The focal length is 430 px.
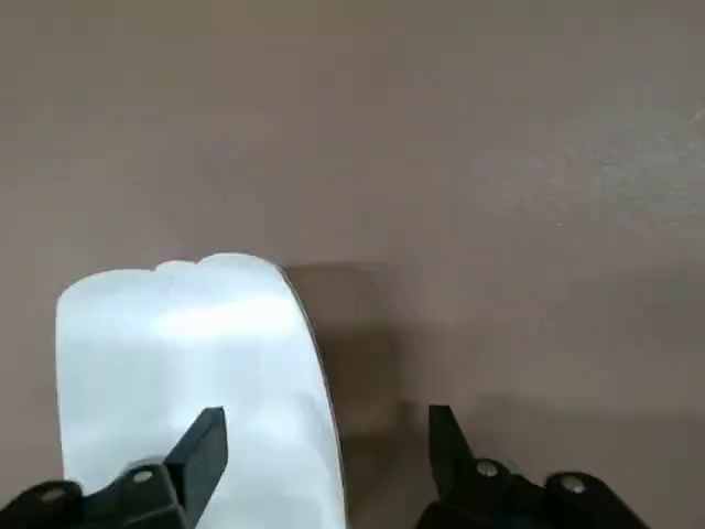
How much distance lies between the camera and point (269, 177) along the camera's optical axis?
0.193 meters

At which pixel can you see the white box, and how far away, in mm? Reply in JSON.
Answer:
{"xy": [186, 375], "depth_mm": 170}

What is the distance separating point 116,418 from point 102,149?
13.2 cm

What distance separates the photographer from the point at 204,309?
0.165 m

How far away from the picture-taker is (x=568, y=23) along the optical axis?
16.5 centimetres

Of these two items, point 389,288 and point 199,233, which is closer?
point 389,288

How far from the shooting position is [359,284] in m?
0.182

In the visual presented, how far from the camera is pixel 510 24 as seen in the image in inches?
6.71

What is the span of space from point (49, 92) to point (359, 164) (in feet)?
0.574

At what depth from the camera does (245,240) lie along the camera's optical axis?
0.640 ft

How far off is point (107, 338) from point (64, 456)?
5.3cm

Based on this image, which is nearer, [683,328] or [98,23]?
[683,328]

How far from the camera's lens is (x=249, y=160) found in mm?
196

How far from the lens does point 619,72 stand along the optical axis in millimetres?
161

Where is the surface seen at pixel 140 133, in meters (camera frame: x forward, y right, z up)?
(0.210, -0.106, 0.066)

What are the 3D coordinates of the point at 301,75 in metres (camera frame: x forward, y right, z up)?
(0.191, -0.024, 0.086)

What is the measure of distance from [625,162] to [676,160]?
0.017 metres

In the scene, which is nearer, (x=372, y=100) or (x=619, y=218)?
(x=619, y=218)
